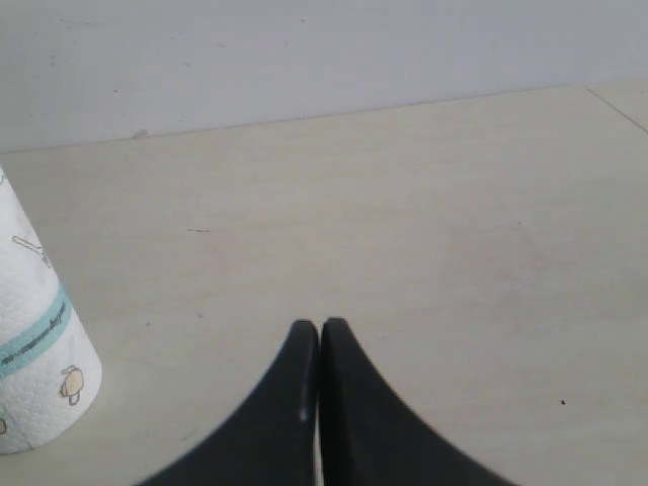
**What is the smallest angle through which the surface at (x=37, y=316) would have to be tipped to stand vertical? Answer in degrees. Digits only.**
2

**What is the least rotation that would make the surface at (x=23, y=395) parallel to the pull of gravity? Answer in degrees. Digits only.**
2

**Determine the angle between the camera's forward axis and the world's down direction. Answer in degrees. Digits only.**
53

